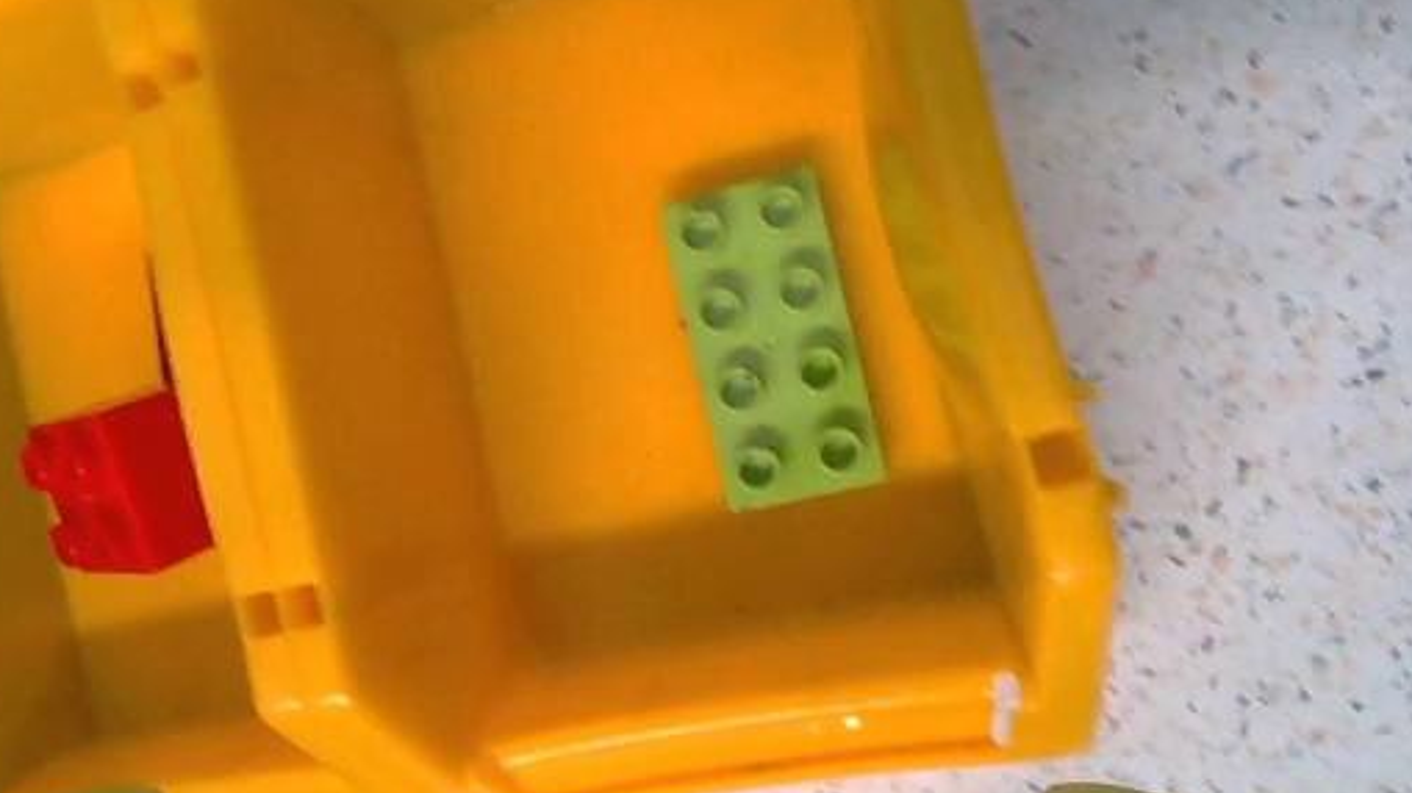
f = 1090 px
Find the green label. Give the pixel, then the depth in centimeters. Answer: This photo doesn't show any green label.
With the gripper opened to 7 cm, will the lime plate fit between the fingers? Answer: Yes.
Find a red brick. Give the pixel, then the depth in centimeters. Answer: x=126, y=483, 20 cm
